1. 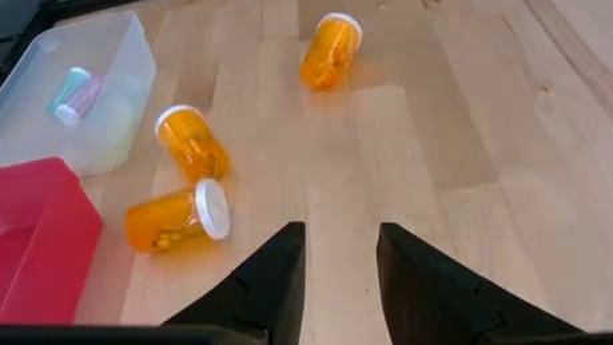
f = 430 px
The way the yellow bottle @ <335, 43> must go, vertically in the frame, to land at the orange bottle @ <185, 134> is down.
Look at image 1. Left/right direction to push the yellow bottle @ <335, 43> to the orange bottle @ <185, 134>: left.
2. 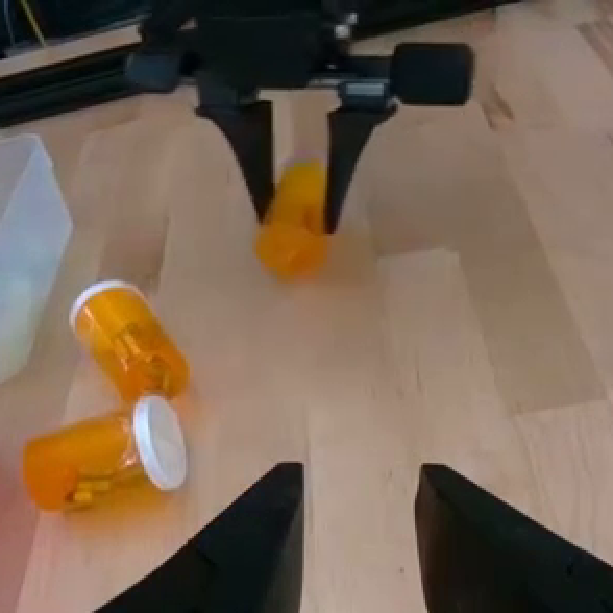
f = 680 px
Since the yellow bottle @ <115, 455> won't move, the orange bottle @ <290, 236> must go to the left in the image to meet it.
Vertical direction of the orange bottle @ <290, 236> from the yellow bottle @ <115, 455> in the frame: up
